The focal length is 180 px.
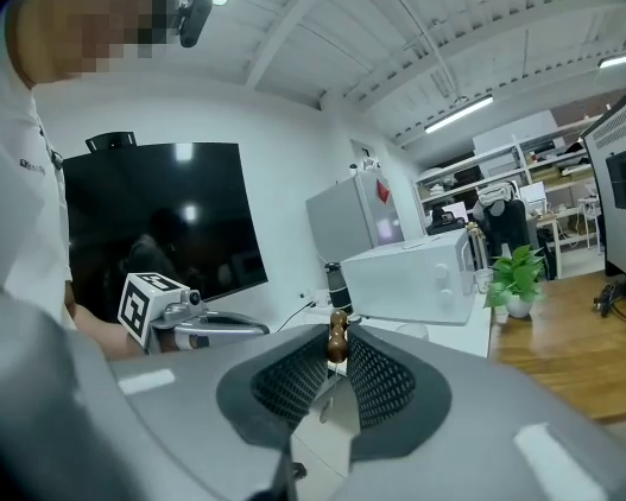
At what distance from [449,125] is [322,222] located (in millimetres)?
3635

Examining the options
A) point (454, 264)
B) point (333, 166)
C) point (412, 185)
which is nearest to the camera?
point (454, 264)

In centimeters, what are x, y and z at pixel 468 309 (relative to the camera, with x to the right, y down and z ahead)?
(46.2, 18.8, 41.1)

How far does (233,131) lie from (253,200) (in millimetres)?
611

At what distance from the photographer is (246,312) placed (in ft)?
3.709

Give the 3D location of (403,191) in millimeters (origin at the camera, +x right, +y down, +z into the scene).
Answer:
(1544, -1019, 2746)

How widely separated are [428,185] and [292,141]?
9.621 ft

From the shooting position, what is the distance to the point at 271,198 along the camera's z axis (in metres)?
1.351

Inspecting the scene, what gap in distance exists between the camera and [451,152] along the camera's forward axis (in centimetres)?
310.5

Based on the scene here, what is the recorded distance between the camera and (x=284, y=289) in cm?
131.4

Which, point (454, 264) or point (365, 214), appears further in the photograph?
point (365, 214)

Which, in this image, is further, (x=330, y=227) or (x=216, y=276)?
(x=330, y=227)

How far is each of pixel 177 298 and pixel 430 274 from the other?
583 millimetres

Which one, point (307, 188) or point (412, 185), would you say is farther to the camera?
point (412, 185)

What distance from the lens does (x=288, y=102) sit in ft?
5.192

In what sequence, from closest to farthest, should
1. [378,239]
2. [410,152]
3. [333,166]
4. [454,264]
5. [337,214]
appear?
[454,264], [378,239], [337,214], [333,166], [410,152]

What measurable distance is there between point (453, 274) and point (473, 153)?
198.29 inches

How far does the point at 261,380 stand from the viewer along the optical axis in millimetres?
57

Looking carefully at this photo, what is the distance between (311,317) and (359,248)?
21.51 inches

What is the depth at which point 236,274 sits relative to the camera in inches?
30.21

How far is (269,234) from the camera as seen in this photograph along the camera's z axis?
1.307m

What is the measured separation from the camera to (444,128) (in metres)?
2.581

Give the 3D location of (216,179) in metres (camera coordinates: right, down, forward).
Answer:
(-0.450, -0.316, 0.759)
